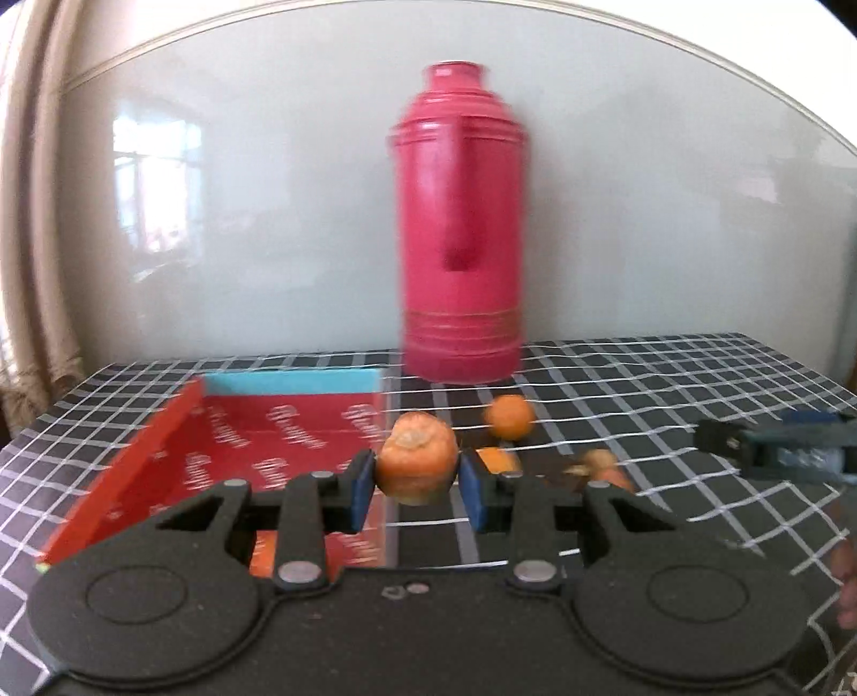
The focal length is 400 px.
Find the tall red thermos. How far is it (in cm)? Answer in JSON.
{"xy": [461, 225], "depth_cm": 36.2}
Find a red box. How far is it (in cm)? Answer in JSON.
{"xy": [215, 455], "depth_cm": 29.8}
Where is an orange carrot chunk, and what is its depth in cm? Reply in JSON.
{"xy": [416, 457], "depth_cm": 12.6}
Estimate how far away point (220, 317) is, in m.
0.540
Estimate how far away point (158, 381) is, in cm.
45.3
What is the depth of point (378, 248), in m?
0.523
